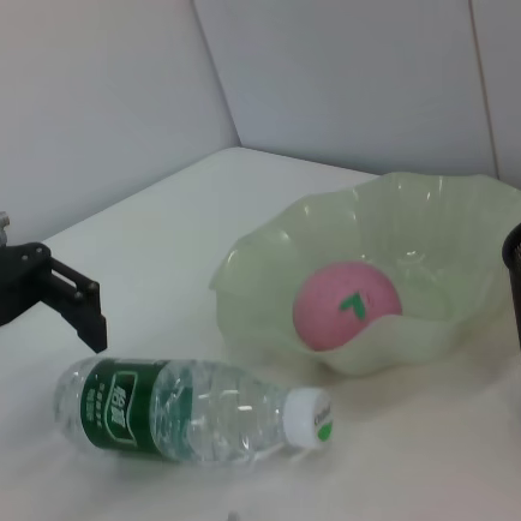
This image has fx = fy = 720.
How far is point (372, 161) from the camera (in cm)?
74.9
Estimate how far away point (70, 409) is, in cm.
46.2
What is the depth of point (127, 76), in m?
0.897
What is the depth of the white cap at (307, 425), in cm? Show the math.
Real size: about 3.2 cm
Edges: (307, 388), (307, 448)
Size in pixels = 448 - 388 = 60 px
Depth = focal length * real size / size in pixels = 720 * 3.2 / 60 = 38.4 cm
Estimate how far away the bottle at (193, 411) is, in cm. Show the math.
Real size: about 5.8 cm
Edges: (188, 461), (198, 362)
Size in pixels = sqrt((198 - 188)^2 + (461 - 362)^2) = 100 px
Depth = focal length * real size / size in pixels = 720 * 5.8 / 100 = 41.8 cm
